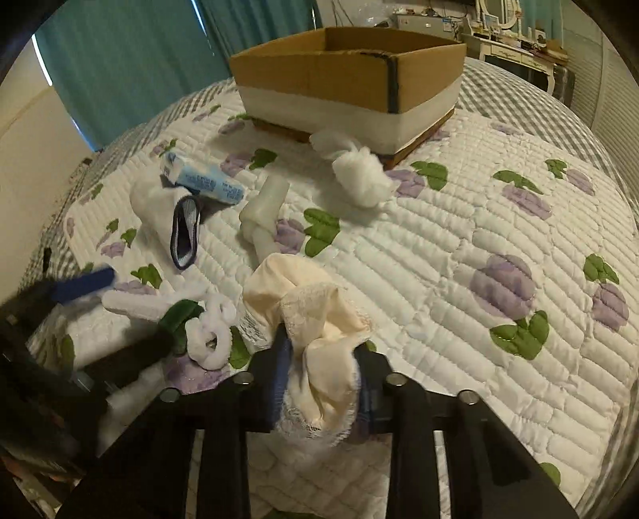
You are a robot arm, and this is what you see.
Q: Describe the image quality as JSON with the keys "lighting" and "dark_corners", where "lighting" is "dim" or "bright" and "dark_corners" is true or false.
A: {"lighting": "dim", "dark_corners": true}
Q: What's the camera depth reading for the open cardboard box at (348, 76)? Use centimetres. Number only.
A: 14.3
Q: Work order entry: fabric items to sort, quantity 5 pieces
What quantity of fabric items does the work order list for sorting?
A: The work order lists 5 pieces.
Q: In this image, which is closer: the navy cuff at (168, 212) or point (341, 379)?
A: point (341, 379)
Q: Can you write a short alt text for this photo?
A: A gripper holds a cream cloth with lacy edging above a floral quilt, with pale fabric items and a cardboard box nearby.
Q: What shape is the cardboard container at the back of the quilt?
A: It is a rectangular box with straight sides and an open top.
